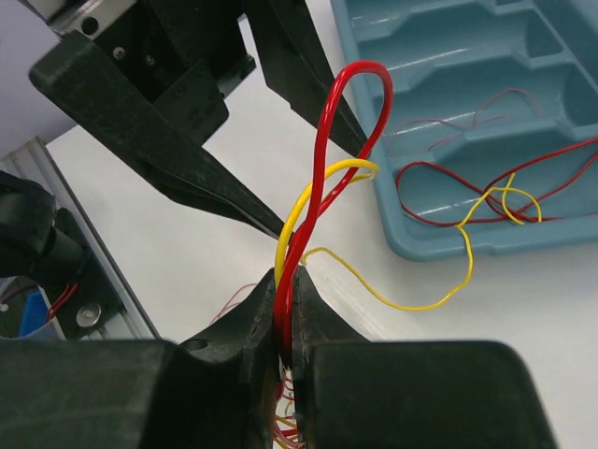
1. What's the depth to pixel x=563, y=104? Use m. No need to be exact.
0.46 m
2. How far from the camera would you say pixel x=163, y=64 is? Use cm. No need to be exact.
16 cm
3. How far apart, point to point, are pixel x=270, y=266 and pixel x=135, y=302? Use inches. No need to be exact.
7 in
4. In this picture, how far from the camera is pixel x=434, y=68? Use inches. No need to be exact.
17 in
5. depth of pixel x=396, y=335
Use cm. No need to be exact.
37 cm
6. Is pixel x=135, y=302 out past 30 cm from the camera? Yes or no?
Yes
